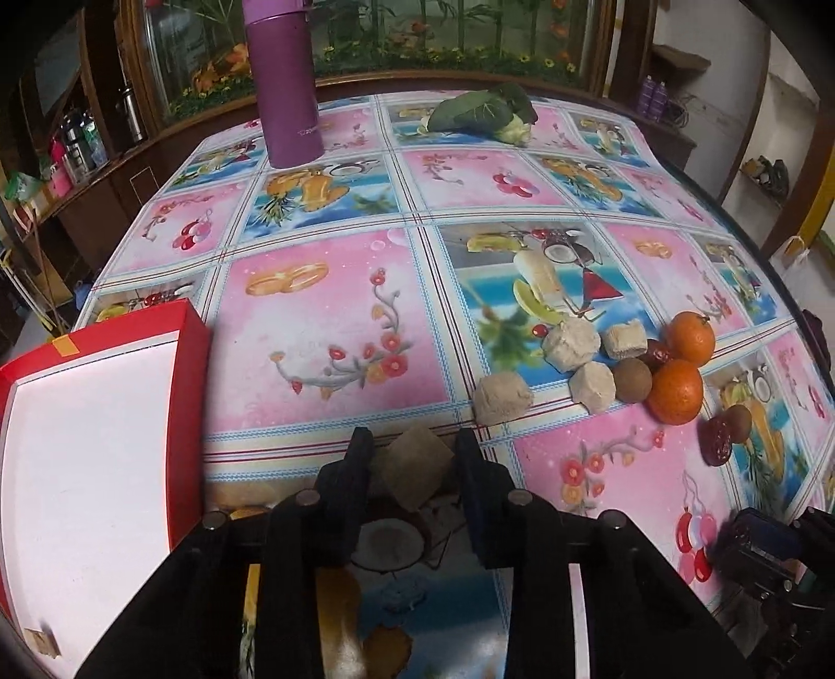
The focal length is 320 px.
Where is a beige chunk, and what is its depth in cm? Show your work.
Position in the image: (418, 465)
Edges: (381, 448), (441, 486)
Apparent span = √((441 − 381)² + (486 − 448)²) = 71 px
True span ≈ 2.5 cm
Depth = focal length × true span ÷ apparent span = 320 × 2.5 ÷ 71 = 11.3 cm
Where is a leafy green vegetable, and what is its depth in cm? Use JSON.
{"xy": [480, 113], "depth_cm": 30.0}
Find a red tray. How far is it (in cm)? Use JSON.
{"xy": [194, 366], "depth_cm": 13.0}
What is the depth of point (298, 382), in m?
0.146
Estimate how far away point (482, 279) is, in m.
0.183
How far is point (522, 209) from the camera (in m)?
0.227
